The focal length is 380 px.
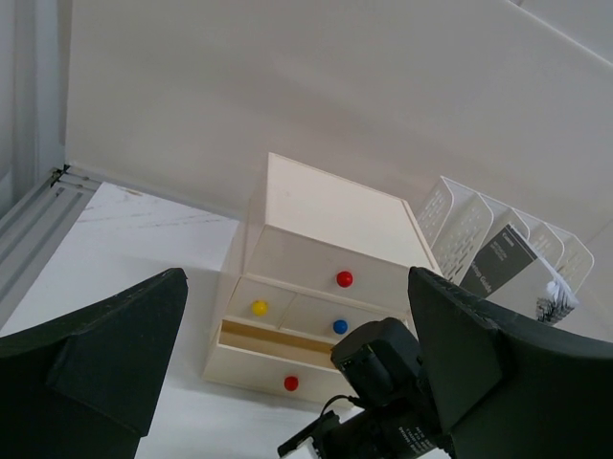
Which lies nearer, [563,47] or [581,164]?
[563,47]

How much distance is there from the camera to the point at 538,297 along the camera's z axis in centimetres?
55.3

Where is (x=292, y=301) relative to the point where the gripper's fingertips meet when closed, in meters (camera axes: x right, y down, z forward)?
(-0.014, 0.065, 0.308)

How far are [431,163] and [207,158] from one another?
447 millimetres

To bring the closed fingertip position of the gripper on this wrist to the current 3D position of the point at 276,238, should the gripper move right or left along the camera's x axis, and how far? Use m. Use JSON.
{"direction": "left", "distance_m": 0.029}

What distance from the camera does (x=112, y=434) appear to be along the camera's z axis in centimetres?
9.3

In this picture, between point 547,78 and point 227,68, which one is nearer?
point 227,68

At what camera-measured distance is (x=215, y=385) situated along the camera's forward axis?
48.4cm

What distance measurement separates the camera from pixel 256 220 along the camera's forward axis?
439mm

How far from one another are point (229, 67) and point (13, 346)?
63.0 cm

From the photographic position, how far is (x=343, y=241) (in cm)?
42.1

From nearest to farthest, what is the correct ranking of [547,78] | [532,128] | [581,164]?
[547,78] < [532,128] < [581,164]

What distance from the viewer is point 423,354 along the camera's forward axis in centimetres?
12.7

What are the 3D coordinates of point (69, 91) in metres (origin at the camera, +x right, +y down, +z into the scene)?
(-0.406, -0.243, 0.627)

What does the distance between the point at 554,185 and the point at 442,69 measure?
15.45 inches

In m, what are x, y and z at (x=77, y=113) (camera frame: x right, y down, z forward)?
(-0.407, -0.213, 0.650)

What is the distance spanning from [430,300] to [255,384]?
431mm

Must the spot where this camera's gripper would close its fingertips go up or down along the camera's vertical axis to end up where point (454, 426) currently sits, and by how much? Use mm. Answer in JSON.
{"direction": "down", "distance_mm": 36}

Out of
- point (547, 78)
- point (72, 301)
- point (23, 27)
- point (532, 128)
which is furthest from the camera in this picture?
point (532, 128)

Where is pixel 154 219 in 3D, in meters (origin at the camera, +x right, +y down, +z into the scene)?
(-0.278, -0.028, 0.672)

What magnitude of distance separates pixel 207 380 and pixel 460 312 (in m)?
0.458

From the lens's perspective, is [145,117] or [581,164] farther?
[581,164]

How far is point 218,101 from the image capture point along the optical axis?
0.655 meters

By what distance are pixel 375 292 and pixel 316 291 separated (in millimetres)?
73

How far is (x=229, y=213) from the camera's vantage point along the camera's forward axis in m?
0.781

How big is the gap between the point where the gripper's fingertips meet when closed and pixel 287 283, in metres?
0.293

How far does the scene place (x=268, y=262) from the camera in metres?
0.416
